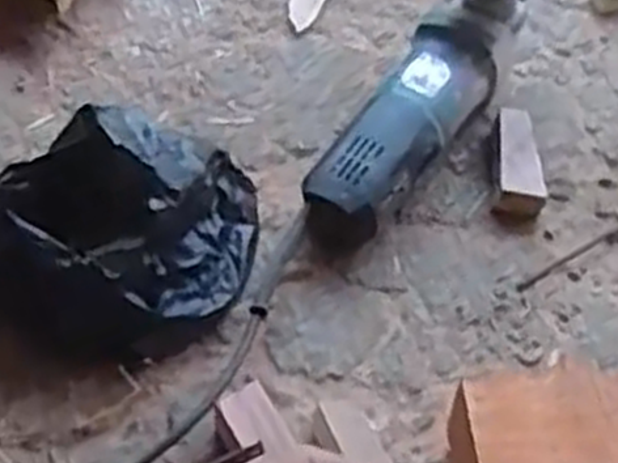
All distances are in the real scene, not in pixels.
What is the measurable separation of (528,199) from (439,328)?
4.77 inches

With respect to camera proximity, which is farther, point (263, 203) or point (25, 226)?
point (263, 203)

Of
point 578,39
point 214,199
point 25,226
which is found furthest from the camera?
point 578,39

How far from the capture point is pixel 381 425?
2.139 ft

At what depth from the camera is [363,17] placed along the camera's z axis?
875 mm

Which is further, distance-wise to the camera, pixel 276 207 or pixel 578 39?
pixel 578 39

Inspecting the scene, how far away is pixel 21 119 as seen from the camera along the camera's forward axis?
2.530ft

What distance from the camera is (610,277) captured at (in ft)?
2.412

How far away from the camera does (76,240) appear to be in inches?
25.00

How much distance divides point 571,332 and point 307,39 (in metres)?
0.323

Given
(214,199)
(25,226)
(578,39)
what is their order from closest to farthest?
(25,226) → (214,199) → (578,39)

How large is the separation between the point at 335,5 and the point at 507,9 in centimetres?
15.7

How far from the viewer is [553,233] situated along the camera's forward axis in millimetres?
752

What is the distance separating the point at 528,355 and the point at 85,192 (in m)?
0.302

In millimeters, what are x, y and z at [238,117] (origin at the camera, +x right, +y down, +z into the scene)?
(-53, -87, 795)

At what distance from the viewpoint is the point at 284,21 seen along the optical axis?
33.97 inches

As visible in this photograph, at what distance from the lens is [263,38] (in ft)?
2.785

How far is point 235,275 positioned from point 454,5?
0.884 ft

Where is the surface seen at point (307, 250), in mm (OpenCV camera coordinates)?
(-1, 13, 715)

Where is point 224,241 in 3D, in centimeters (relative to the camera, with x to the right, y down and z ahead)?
(-5.6, 0.6, 70.1)

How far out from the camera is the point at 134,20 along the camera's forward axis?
2.785 feet

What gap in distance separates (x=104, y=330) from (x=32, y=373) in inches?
1.95
